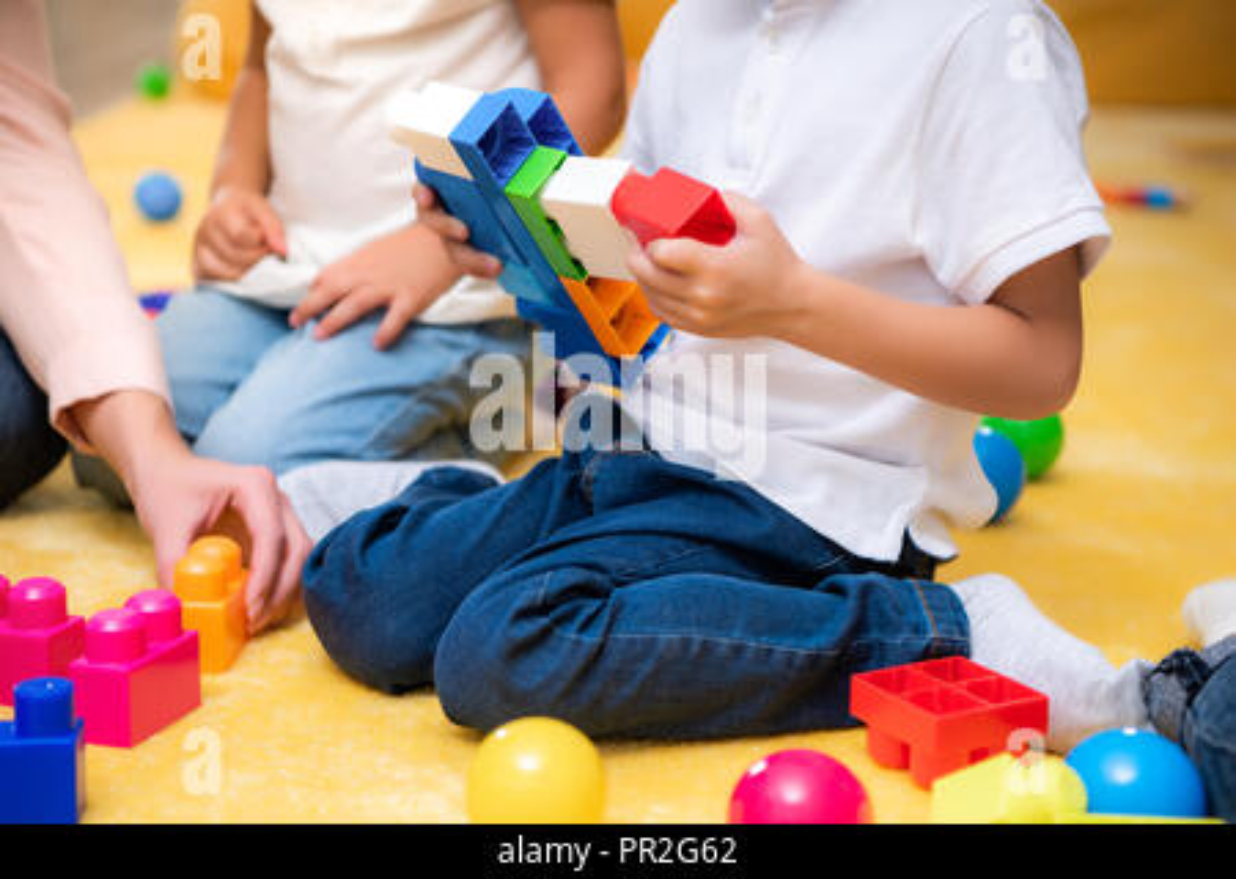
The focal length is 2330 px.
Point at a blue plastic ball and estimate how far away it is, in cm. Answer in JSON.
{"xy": [1138, 775], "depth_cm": 109.6}
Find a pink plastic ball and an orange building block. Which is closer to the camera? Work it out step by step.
Pink plastic ball: pixel (800, 792), depth: about 105.8 cm
Orange building block: pixel (215, 600), depth: about 125.8 cm
Comparison: 105.8 < 125.8
Closer: pink plastic ball
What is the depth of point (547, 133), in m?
1.19
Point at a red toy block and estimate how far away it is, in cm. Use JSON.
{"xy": [940, 715], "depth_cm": 112.4}
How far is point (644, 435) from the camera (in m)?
1.29
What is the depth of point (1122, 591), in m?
1.41
